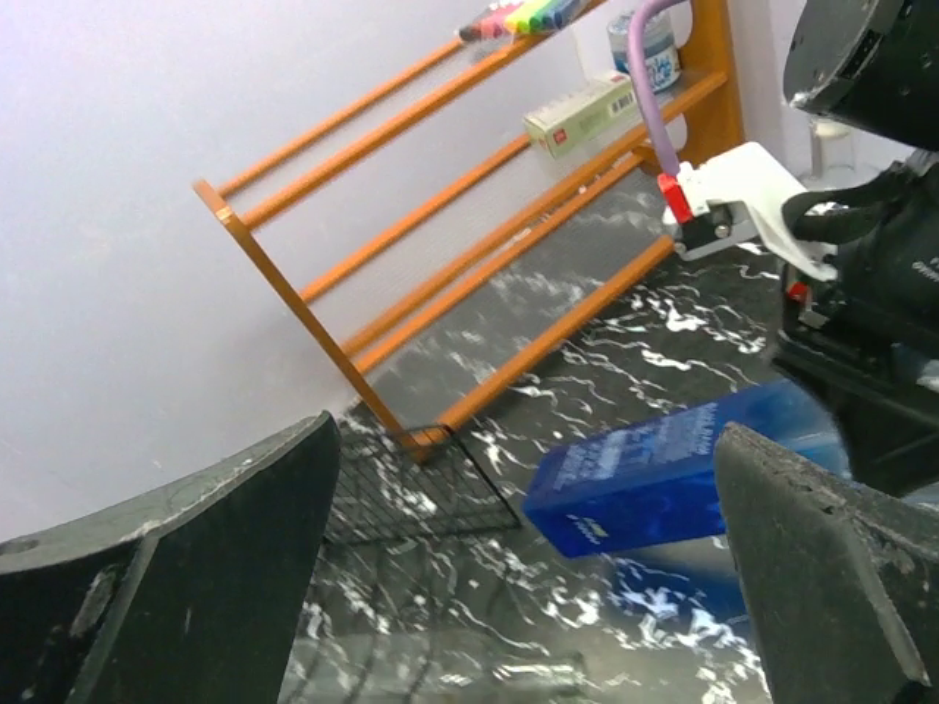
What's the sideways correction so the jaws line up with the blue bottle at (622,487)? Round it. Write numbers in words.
Right: six centimetres
